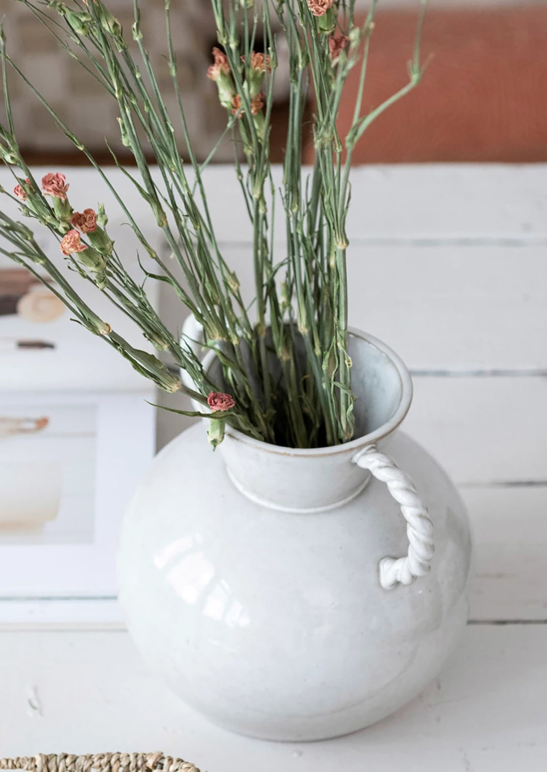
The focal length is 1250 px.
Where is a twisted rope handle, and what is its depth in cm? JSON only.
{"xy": [411, 516], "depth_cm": 71.9}
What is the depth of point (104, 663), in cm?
92.2
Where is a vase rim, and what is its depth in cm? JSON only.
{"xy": [354, 442], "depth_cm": 72.5}
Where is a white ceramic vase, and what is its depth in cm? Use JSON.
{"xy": [298, 569], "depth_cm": 76.3}
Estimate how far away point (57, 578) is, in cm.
96.5
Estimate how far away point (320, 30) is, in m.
0.63
